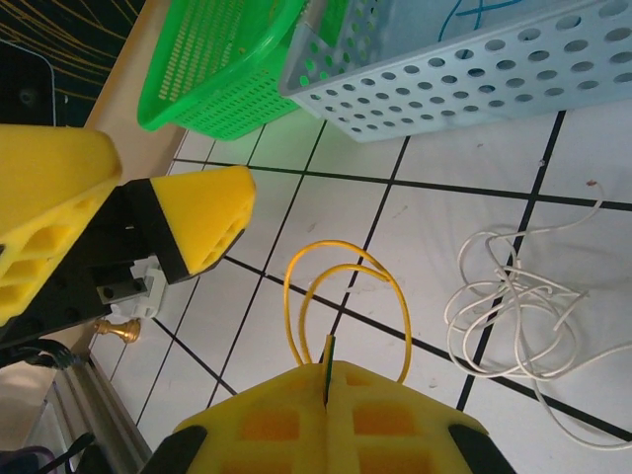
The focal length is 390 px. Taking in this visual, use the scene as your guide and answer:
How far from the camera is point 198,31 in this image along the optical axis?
50.7 centimetres

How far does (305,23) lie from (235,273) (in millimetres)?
225

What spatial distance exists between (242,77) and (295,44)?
0.07 metres

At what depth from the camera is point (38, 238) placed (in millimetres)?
106

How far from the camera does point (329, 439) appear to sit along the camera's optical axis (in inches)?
2.37

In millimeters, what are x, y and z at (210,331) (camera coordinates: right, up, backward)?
(-101, -87, -375)

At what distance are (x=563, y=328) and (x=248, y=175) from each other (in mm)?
171

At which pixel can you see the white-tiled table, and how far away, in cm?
[474,158], 24.9 cm

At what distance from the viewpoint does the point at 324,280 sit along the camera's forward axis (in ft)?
0.98

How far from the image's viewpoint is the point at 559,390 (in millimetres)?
179

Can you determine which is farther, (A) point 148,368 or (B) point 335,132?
(A) point 148,368

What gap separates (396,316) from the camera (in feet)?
0.81

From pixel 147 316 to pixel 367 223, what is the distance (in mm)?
304

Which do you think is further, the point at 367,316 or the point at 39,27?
the point at 39,27

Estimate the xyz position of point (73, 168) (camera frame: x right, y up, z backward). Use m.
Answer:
(-0.064, 0.019, -0.102)

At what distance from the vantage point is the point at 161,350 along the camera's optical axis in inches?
16.59

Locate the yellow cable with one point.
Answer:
[336,244]

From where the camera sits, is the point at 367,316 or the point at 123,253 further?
the point at 367,316

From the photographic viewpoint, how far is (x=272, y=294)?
0.33 meters
